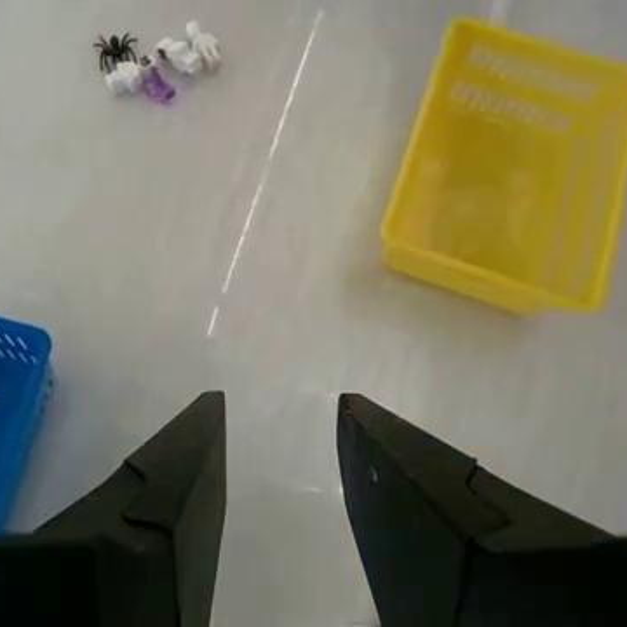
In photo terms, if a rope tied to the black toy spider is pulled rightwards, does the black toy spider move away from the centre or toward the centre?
toward the centre
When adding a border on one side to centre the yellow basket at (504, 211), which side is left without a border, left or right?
left
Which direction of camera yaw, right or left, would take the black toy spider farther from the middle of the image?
right
